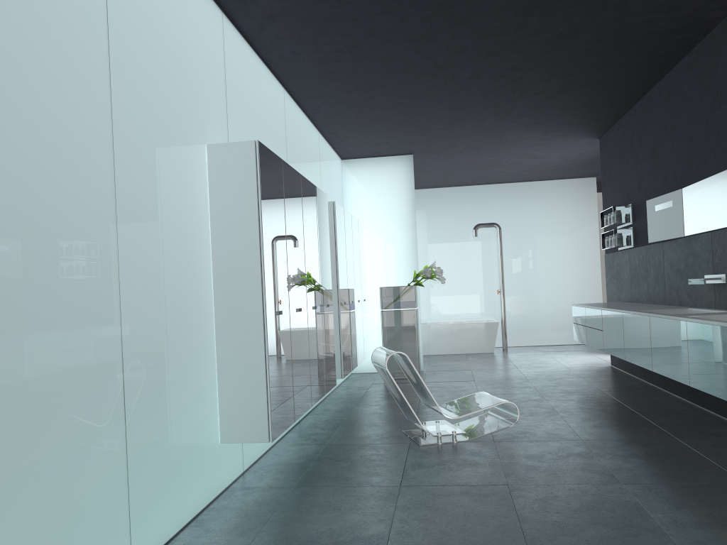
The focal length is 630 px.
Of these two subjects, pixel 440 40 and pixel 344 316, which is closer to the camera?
pixel 440 40

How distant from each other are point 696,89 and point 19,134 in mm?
6419

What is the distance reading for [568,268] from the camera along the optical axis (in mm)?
14303

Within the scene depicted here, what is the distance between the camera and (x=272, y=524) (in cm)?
394

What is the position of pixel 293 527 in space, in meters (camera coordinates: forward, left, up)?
(3.86, 0.43, -1.48)

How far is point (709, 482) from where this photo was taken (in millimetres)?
4318

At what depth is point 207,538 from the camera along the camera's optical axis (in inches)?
148

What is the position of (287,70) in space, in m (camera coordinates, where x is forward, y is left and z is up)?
(6.61, 0.79, 2.27)

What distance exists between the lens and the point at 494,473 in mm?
4765

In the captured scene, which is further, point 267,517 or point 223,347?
point 223,347

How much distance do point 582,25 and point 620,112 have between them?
3488 mm

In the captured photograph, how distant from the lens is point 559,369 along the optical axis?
1035 cm

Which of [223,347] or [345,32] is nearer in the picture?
[223,347]

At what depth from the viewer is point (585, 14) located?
558cm

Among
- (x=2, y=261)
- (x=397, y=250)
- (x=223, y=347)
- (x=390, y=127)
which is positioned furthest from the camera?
(x=397, y=250)

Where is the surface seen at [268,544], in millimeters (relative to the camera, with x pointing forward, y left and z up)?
(3612, 548, -1484)

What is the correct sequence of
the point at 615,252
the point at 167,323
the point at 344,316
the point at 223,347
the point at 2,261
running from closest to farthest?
the point at 2,261
the point at 167,323
the point at 223,347
the point at 344,316
the point at 615,252

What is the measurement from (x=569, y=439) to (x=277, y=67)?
4.65m

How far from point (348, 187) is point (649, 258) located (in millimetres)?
5102

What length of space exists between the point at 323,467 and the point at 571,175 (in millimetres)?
10833

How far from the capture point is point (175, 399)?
3.92m

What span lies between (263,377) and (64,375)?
6.27ft

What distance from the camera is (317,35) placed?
5761mm
